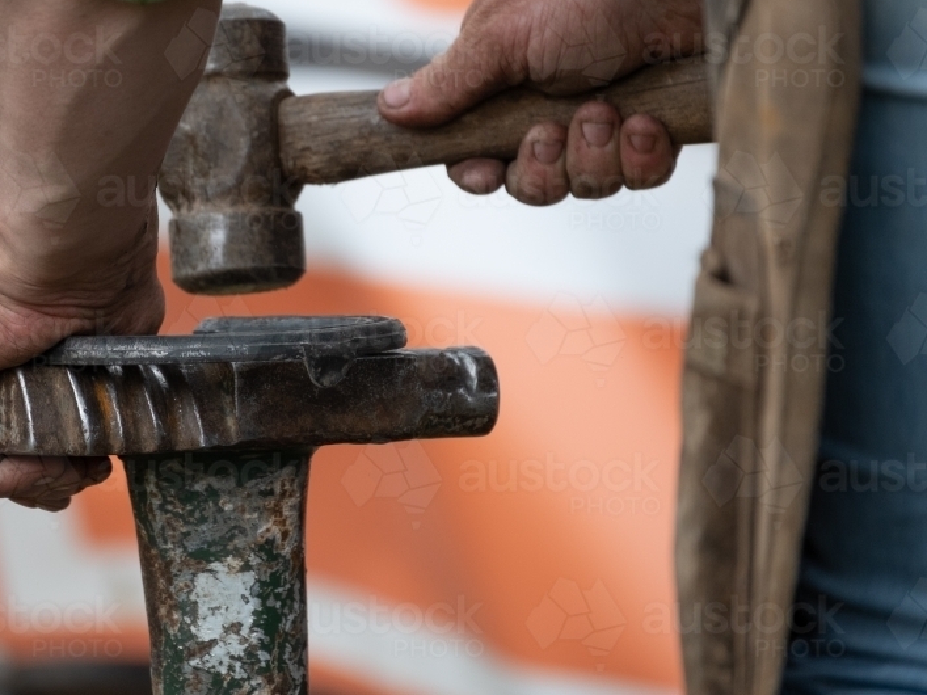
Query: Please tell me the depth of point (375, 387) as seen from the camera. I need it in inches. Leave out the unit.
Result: 24.6
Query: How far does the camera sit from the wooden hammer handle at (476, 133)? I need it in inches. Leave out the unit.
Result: 30.0
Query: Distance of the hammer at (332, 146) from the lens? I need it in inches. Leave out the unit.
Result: 30.0
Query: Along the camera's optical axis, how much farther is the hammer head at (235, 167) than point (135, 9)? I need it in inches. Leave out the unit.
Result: 7.7
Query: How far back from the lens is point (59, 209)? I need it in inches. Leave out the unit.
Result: 23.3
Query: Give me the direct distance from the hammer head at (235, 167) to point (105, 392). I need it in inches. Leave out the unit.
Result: 6.3
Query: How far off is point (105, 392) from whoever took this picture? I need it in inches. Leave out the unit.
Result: 24.4
